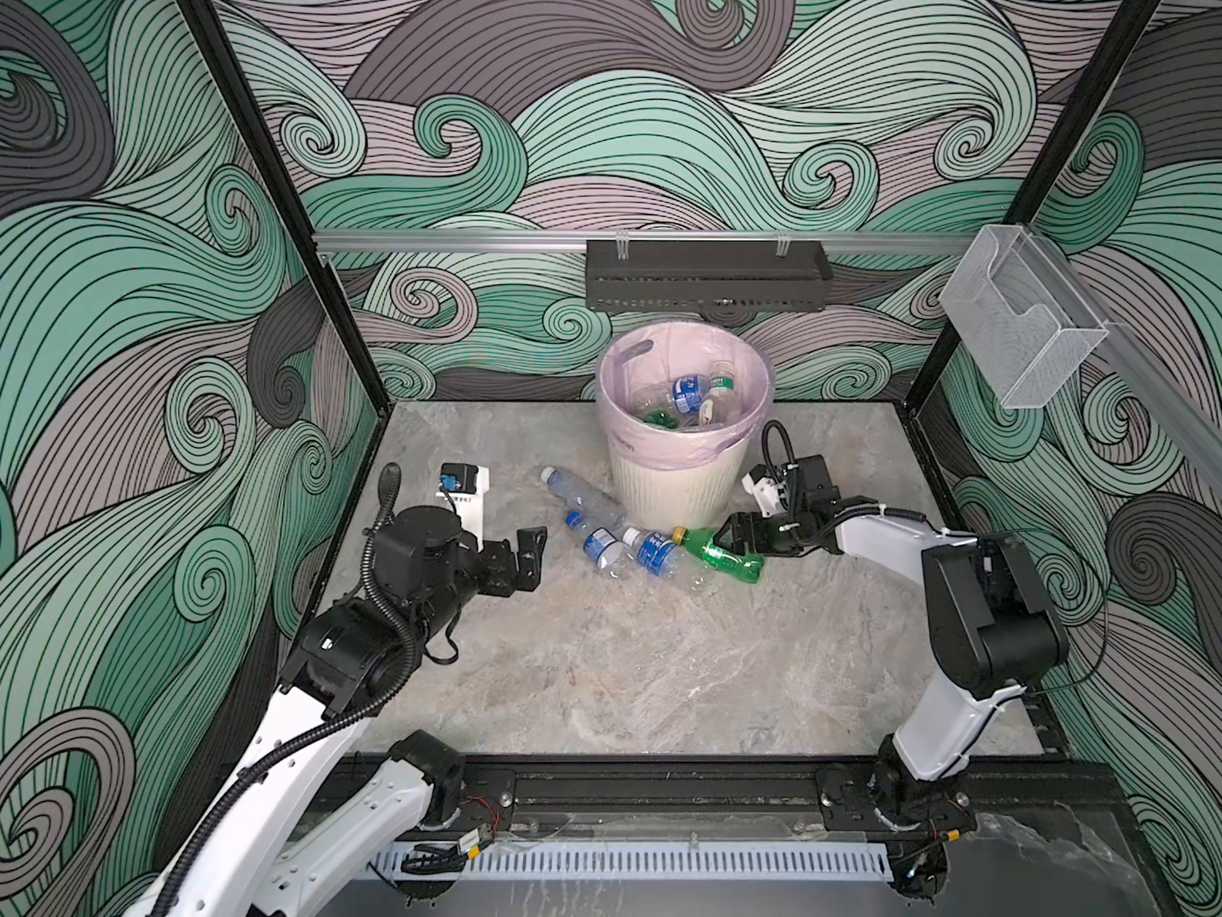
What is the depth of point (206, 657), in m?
0.759
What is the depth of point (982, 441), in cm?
105.0
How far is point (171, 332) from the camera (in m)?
0.698
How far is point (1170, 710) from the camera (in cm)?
69.9
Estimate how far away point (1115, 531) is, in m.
0.773
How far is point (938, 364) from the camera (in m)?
1.159
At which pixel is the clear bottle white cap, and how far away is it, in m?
(579, 495), 1.025 m
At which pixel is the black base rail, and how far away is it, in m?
(488, 793), 0.760 m
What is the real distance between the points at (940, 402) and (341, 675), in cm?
118.6
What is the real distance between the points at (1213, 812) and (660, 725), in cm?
65.0
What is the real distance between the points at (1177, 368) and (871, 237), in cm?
46.4
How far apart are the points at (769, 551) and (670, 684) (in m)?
0.253
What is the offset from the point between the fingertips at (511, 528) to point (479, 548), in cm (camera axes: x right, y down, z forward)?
-1.2, 0.6, -10.4
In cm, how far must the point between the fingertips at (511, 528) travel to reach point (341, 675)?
28.4
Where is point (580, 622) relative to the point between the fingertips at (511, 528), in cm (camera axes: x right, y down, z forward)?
6.9, 18.5, 21.9
